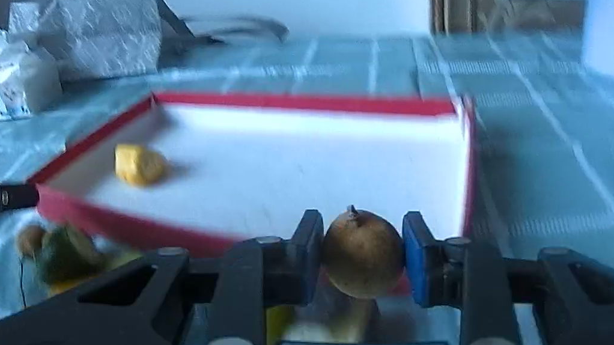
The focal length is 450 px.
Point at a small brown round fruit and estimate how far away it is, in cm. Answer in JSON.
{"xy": [362, 250], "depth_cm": 12.0}
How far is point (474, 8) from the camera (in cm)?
76.9
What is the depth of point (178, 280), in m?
0.078
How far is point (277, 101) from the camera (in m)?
0.405
